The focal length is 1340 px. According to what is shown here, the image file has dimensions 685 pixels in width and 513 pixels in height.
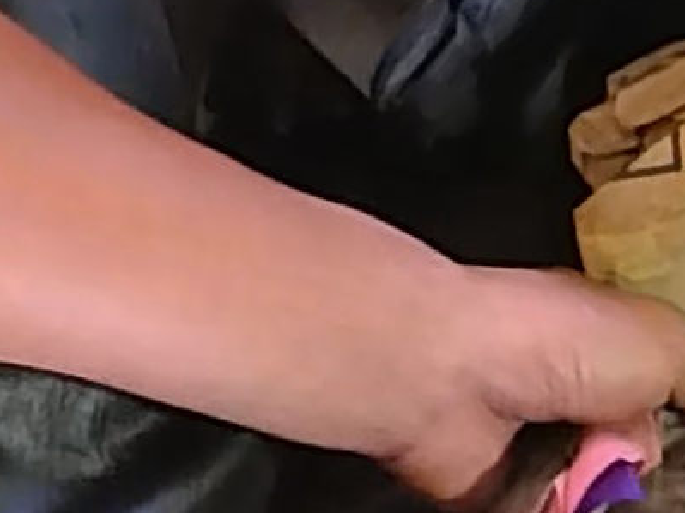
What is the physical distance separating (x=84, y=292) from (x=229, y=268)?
0.03 meters

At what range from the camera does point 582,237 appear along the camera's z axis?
1.334ft

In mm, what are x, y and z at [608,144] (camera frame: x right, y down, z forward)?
(81, -34, 403)

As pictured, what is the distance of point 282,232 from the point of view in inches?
13.06

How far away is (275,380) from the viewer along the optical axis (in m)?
0.34

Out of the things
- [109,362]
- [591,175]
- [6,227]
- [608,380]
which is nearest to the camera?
[6,227]

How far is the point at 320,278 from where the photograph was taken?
1.106 ft

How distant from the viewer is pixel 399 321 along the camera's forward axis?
34.8cm

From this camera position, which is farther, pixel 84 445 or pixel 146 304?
pixel 84 445

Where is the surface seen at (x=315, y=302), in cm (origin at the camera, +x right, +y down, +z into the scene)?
(-0.7, 1.2, 33.6)

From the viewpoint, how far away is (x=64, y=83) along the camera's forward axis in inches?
12.19

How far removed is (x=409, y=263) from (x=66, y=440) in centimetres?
9.9

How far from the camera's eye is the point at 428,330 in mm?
351

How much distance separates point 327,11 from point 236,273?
10.8 centimetres

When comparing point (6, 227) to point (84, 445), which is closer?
point (6, 227)

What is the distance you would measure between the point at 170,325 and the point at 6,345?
0.04 meters

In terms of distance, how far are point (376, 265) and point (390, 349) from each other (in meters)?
0.02

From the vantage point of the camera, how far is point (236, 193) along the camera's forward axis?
1.073ft

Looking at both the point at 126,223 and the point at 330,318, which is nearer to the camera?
the point at 126,223

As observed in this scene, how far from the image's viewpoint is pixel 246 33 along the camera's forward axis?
444 millimetres

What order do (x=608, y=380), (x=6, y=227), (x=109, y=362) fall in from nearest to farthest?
(x=6, y=227) < (x=109, y=362) < (x=608, y=380)

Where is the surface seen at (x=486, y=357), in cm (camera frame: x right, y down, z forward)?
(3.9, 2.7, 35.7)
